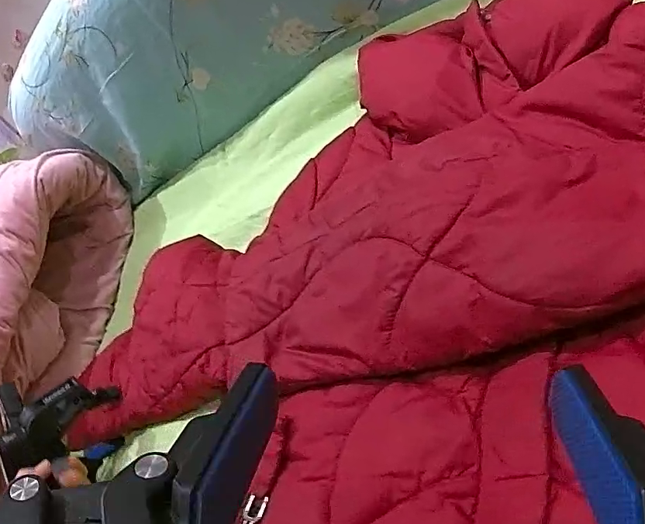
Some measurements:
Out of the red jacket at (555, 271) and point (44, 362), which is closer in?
The red jacket at (555, 271) is the nearer one.
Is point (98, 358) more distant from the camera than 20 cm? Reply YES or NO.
YES
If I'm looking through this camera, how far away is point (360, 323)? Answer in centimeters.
Looks like 26.4 cm.
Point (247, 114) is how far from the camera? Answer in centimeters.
Looks like 60.2 cm.
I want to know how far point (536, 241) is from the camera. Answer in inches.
Maybe 7.8 in.
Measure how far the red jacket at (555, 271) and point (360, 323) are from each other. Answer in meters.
Best guess: 0.113 m.
